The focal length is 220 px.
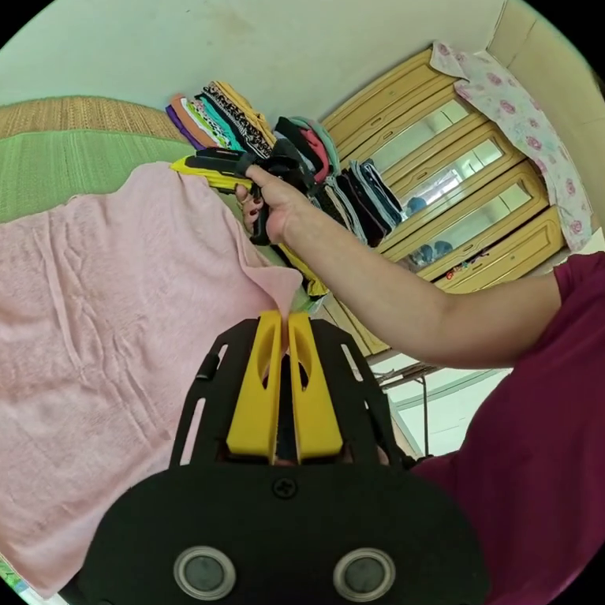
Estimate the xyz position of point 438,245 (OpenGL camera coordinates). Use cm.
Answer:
(123.9, 52.9, -180.1)

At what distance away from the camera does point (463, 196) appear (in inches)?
61.00

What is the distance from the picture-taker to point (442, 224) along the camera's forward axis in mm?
1714

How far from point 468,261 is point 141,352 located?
7.405 feet

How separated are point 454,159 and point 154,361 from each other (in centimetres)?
237.7

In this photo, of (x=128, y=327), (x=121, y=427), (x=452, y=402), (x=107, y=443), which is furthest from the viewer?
(x=452, y=402)

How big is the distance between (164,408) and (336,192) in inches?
58.97

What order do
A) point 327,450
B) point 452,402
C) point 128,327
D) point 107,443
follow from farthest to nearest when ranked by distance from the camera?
point 452,402, point 128,327, point 107,443, point 327,450

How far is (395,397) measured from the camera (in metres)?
2.366

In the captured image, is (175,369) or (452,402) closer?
(175,369)

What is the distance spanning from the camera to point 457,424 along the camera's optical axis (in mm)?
2117

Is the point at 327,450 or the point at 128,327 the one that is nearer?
the point at 327,450

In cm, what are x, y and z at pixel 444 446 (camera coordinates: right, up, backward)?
(201.5, -192.1, -231.2)

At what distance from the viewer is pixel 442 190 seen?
5.310 feet

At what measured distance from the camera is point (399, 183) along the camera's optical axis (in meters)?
1.733

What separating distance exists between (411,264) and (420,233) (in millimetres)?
304

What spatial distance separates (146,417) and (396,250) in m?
2.149

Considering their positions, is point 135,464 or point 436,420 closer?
point 135,464

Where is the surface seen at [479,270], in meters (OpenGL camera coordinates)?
(1.595, 0.315, -1.637)

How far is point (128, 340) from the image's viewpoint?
0.290 meters

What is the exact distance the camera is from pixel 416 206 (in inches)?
69.23

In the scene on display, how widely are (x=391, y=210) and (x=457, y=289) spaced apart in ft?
3.483

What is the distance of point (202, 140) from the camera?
76.8cm
